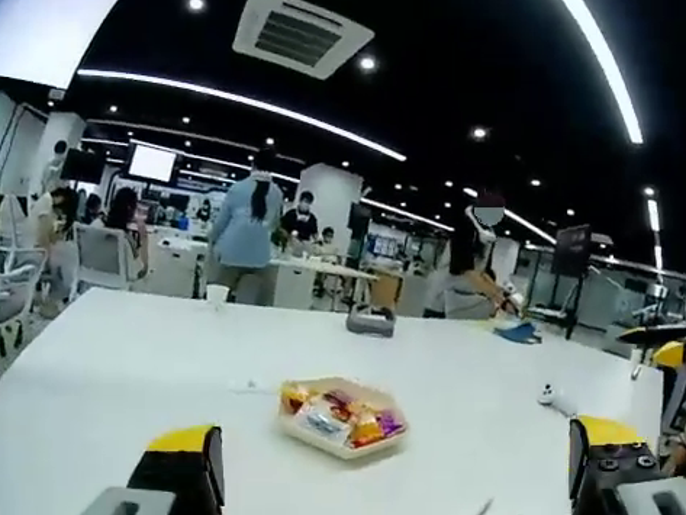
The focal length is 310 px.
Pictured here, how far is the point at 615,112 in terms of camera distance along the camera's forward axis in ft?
5.82

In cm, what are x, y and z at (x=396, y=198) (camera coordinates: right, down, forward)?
(100.8, -115.2, 576.4)

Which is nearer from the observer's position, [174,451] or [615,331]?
[174,451]

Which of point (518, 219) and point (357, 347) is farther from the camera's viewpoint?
point (518, 219)

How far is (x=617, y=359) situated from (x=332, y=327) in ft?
5.10

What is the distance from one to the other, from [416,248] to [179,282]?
13.903ft

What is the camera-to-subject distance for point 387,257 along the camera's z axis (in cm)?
564.2

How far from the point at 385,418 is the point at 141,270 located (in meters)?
2.03

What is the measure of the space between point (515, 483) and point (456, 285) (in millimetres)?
1462

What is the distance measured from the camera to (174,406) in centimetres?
37.2

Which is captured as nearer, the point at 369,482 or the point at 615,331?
the point at 369,482

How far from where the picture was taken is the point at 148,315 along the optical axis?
71.2cm

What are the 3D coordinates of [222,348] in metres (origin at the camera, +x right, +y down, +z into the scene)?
(-0.280, 0.199, 0.640)

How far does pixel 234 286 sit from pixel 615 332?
17.549 ft

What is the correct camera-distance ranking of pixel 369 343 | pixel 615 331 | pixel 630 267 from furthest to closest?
1. pixel 630 267
2. pixel 615 331
3. pixel 369 343

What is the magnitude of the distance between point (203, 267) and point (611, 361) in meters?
3.05

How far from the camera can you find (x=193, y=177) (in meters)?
5.54

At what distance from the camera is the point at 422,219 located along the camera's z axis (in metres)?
5.57

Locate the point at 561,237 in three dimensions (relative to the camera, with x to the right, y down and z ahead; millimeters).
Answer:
(1649, -191, 1901)

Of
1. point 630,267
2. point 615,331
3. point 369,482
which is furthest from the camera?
point 630,267

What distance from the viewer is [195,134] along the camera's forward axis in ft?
15.64

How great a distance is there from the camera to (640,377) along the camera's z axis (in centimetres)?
78.6

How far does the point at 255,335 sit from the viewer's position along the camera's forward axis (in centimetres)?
77.3
